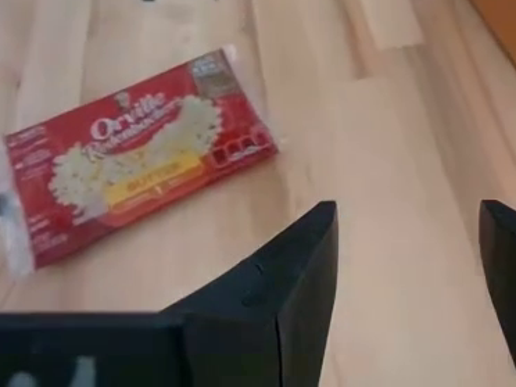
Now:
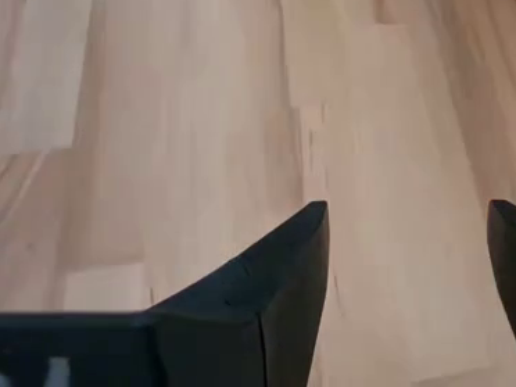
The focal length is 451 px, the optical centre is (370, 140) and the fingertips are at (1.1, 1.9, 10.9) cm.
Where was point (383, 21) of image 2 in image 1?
[362, 75]
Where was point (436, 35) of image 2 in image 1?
[416, 83]
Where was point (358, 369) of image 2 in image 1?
out of view
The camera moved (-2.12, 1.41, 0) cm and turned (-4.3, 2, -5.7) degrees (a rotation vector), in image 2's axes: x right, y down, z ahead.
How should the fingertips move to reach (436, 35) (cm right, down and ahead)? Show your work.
Same point in image 1: (416, 83)
Lens distortion: small
With the camera's turn undone = (416, 83) rotated by (4.3, -2, 5.7) degrees = (408, 53)
Shift in x = 408 − 436 = -28 px
Pixels from centre = 408 − 370 = 38 px
Depth = (focal length × move right − pixels from centre × move ahead) / shift = (451 × (-2.12) − 38 × 0) / (-28) = (-956.12 − 0) / (-28) = -956.12 / (-28) = 34.1 cm
Right of the camera = (x − centre x) × depth / focal length = (436 − 370) × 34.1 / 451 = 5.0 cm
Down from the camera = (y − centre y) × depth / focal length = (35 − 140) × 34.1 / 451 = -7.9 cm
Offset = (right, down, depth) − fingertips = (5.0, -7.9, 34.1) − (1.1, 1.9, 10.9) = (3.9, -9.8, 23.2) cm
Between the fingers? no
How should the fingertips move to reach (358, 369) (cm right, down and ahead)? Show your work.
Same point in image 1: out of view, so can't triangulate
Depth ≈ 23.8 cm
Right of the camera = (x − centre x) × depth / focal length = (358 − 370) × 23.8 / 451 = -0.6 cm
Down from the camera = (y − centre y) × depth / focal length = (369 − 140) × 23.8 / 451 = 12.1 cm
Offset = (right, down, depth) − fingertips = (-0.6, 12.1, 23.8) − (1.1, 1.9, 10.9) = (-1.7, 10.2, 12.9) cm
Between the fingers? no
